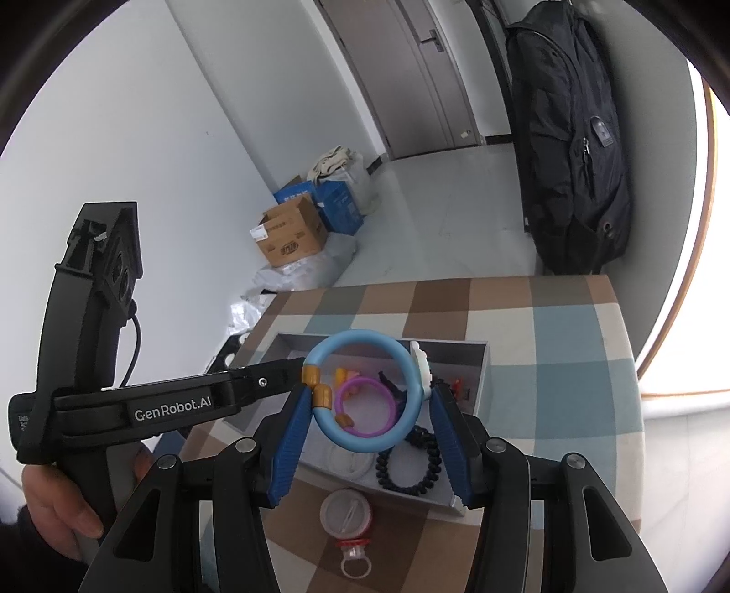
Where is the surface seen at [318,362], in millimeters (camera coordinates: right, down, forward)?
(-26, 22, 132)

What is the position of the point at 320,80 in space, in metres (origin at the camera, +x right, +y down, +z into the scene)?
(-0.378, -1.727, 1.486)

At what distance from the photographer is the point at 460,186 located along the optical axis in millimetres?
1440

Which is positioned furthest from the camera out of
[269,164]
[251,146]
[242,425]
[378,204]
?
[378,204]

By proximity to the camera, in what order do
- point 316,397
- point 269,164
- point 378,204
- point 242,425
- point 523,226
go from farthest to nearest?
1. point 378,204
2. point 269,164
3. point 523,226
4. point 242,425
5. point 316,397

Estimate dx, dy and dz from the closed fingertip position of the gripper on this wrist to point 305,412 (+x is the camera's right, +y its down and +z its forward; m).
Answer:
(-0.028, 0.002, -0.023)

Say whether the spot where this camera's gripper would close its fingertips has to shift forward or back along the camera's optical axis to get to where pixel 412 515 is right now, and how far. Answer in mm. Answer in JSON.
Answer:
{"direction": "forward", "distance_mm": 23}

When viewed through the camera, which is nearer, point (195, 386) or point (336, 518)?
point (195, 386)

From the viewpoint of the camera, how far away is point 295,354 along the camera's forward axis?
0.851 feet

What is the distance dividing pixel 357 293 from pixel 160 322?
0.90m

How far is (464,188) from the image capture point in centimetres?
141.1

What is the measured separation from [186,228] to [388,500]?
1.14 m

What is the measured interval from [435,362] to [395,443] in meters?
0.09

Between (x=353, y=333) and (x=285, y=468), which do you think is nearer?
(x=285, y=468)

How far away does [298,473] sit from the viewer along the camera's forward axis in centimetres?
20.4

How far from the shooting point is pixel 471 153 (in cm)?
182.1

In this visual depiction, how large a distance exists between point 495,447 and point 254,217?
1346 millimetres

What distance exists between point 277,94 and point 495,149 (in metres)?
1.61

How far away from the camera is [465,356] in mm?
172

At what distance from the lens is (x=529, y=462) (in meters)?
0.07

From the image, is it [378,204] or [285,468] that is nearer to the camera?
[285,468]

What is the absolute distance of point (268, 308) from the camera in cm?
40.4

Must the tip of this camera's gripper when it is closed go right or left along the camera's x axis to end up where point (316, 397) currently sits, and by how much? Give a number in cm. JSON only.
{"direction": "left", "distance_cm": 2.6}

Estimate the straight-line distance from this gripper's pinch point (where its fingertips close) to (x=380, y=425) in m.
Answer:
0.10

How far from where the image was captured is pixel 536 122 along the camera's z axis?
0.25m

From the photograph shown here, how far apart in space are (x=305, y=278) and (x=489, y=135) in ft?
6.41

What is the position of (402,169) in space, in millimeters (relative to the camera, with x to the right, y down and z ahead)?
(238, -1170, 1994)
